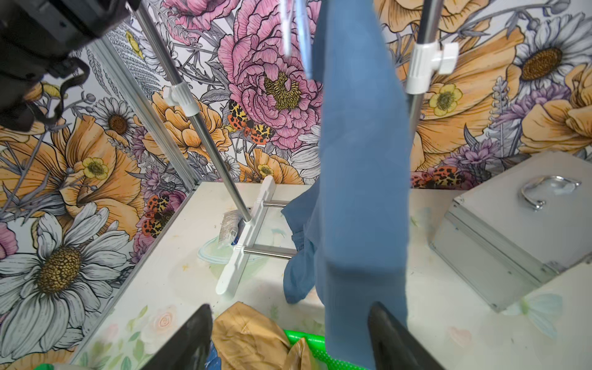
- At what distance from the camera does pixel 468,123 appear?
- 485 millimetres
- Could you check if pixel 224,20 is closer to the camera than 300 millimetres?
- no
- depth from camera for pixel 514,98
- 429 millimetres
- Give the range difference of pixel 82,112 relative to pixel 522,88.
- 121 millimetres
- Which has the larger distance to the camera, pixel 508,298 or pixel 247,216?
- pixel 247,216
